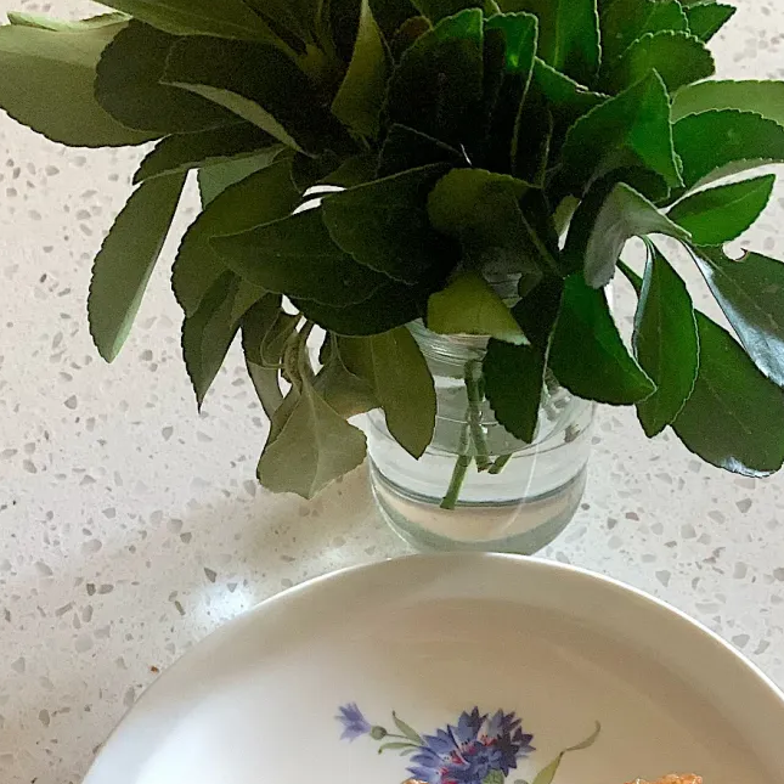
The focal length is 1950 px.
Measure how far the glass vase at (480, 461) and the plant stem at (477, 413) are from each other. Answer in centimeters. 2.6
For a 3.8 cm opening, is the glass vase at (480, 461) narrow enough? no
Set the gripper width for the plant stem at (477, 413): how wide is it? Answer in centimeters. 0.4
